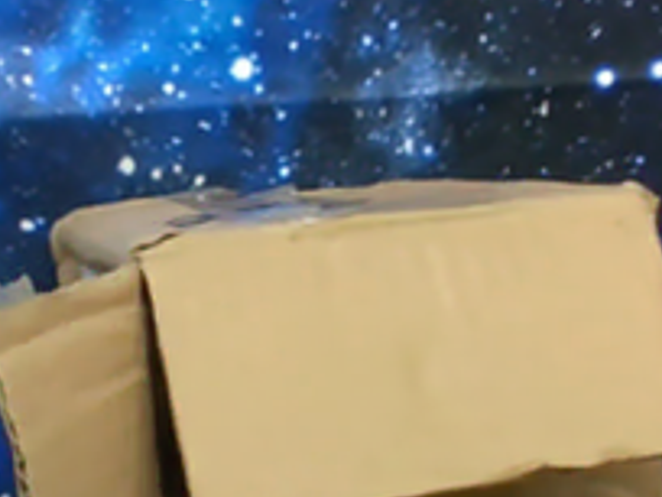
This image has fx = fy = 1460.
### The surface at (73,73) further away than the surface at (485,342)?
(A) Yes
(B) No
A

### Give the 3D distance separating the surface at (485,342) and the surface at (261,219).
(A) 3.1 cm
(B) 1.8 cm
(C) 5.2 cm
C

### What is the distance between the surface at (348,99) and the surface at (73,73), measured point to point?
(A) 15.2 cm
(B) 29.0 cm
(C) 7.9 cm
C

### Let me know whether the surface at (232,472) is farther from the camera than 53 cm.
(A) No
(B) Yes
A

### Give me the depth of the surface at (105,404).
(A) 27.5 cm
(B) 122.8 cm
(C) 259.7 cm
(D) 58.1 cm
A

